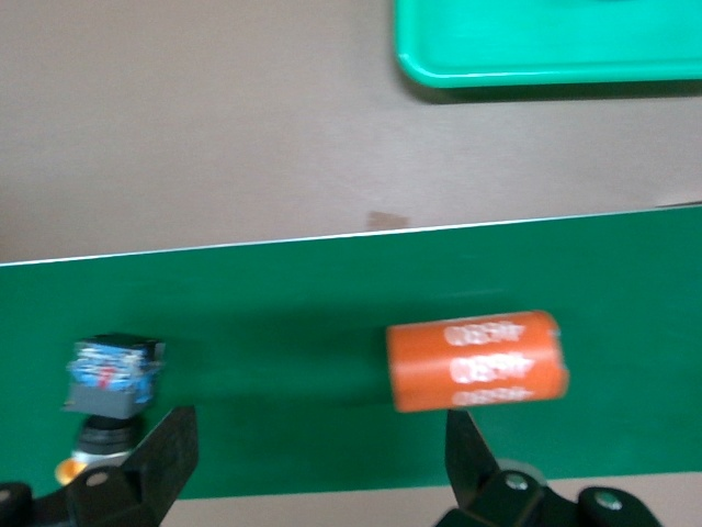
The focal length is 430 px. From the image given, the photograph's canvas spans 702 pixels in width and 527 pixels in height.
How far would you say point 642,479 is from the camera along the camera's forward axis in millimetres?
310

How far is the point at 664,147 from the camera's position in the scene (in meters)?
0.291

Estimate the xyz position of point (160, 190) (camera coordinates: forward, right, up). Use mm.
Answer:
(312, -143, 55)

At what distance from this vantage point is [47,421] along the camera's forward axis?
0.254 metres

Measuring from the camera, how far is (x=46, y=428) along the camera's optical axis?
0.835ft

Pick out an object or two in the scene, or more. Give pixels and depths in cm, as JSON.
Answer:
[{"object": "belt", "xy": [274, 318], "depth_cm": 24.2}]

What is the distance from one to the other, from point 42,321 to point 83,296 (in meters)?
0.030

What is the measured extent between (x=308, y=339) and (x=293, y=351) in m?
0.011

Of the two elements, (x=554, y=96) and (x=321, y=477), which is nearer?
(x=321, y=477)

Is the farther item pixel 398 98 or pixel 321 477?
pixel 398 98

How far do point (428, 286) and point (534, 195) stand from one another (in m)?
0.123

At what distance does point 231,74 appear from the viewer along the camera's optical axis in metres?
0.303

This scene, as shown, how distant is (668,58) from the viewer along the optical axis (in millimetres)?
284

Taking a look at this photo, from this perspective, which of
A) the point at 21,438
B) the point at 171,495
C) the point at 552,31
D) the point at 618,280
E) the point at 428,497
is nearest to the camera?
the point at 171,495

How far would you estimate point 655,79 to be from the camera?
0.875 ft

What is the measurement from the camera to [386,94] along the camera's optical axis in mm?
299

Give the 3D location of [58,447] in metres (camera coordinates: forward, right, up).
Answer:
(0.255, -0.179, -0.110)

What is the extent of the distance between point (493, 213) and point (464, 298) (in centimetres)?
9.4
